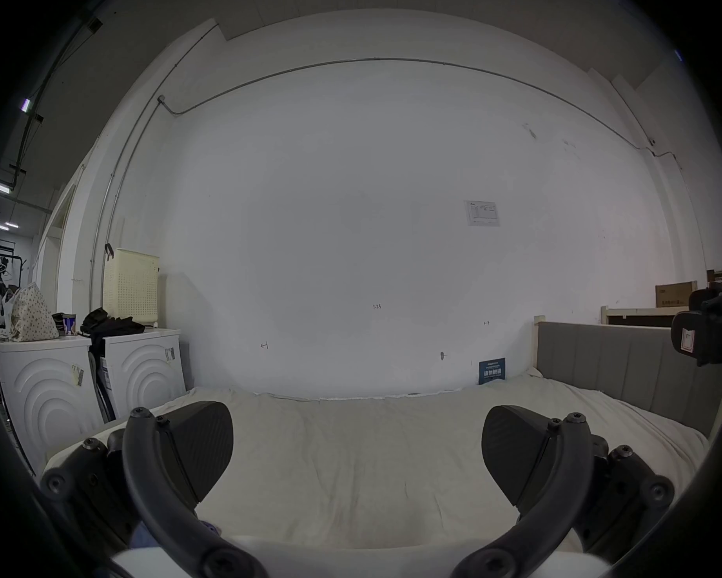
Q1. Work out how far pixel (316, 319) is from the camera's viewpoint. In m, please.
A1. It's 1.156m away.

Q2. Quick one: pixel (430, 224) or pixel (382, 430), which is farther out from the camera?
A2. Pixel (430, 224) is more distant.

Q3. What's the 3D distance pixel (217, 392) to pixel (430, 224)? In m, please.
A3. ~1.494m

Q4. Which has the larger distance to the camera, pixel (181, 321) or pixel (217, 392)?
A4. Pixel (181, 321) is further.

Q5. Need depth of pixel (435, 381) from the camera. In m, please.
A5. Close to 1.089m.

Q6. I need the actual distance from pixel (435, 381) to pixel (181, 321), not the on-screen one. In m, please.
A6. Just about 1.672m.

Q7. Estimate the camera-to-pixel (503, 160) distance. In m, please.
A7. Roughly 1.177m.

